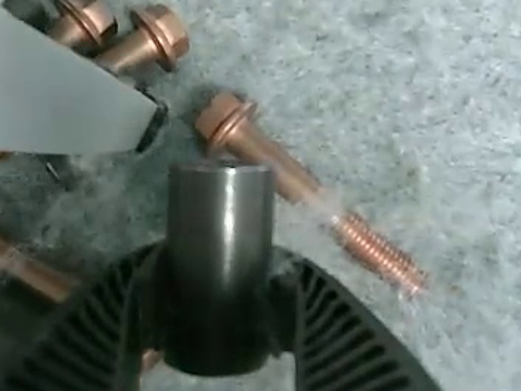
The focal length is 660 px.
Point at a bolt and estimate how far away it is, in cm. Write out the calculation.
Location: (228, 127)
Edges: (209, 105), (387, 280)
Apparent size = sqrt((387 - 209)**2 + (280 - 105)**2) = 250 px
True size ~ 6.3 cm
Depth = focal length * true size / apparent size = 660 * 6.3 / 250 = 16.6 cm
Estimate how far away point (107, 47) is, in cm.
18.1
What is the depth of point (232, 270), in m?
0.116
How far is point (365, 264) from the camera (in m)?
0.169
